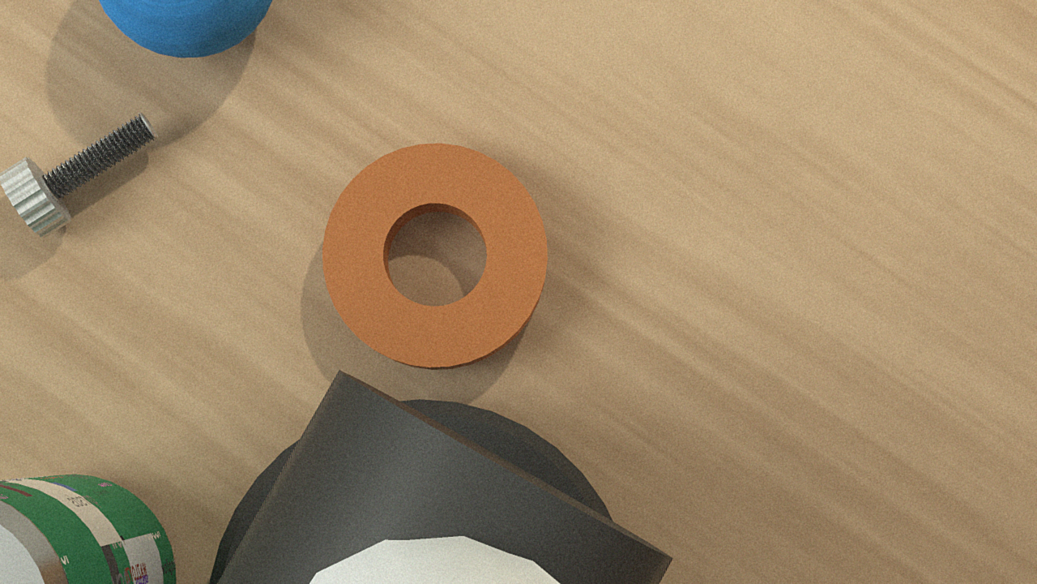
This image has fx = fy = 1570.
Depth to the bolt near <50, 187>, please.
It's roughly 48.8 centimeters from the lens.
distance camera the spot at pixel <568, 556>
Roughly 35.2 centimeters.
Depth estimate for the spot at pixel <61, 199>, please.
Depth: 50.2 centimeters.
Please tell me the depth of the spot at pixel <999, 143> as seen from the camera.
I'd say 50.5 centimeters.
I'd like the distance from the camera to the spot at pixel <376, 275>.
Around 48.2 centimeters.
